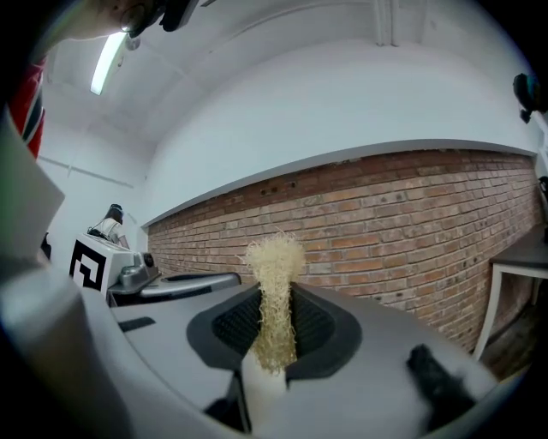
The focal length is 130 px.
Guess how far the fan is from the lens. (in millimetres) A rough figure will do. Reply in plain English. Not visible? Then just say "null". null
